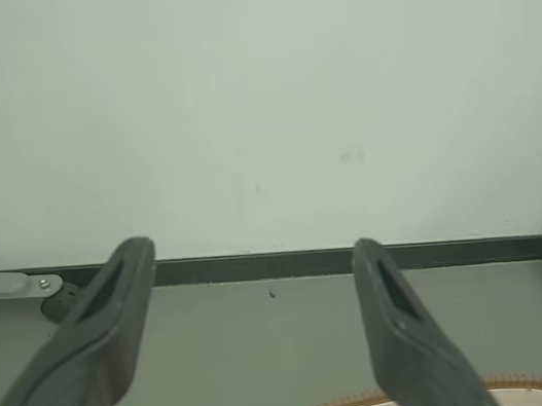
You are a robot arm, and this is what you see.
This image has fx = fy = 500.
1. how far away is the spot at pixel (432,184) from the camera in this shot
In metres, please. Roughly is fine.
0.70 m
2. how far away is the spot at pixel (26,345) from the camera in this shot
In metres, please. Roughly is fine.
0.68 m
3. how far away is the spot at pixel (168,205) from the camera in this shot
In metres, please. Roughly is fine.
0.69 m
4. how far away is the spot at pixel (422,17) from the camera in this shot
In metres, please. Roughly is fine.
0.57 m
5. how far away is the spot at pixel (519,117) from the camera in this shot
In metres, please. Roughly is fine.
0.65 m
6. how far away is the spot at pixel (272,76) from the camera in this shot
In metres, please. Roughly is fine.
0.60 m
